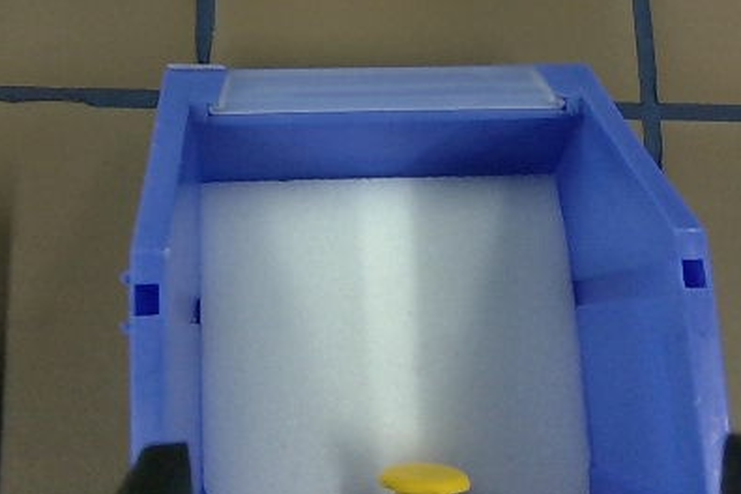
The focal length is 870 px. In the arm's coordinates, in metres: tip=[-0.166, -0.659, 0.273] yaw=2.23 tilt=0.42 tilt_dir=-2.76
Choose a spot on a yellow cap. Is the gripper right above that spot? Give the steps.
Yellow cap: pixel (418, 483)
Going straight down, the gripper lands at: (354, 431)
Offset right in the image ≈ 0.024 m
Offset up in the image ≈ -0.020 m
Image right, in the arm's axes = (cos(yaw), sin(yaw)) = (cos(2.23), sin(2.23)) = (-0.612, 0.790)
Image up, in the arm's axes = (-sin(yaw), cos(yaw)) = (-0.790, -0.612)
Move = offset right × image right + offset up × image up = 0.024 × (-0.612, 0.790) + (-0.020) × (-0.790, -0.612) = (0.001, 0.031) m
New position = tip + move = (-0.166, -0.659) + (0.001, 0.031) = (-0.165, -0.628) m
Length of the move = √(0.001² + 0.031²) = 0.031 m
Lined up (within 0.02 m)? 0.031 ≥ 0.02, so no
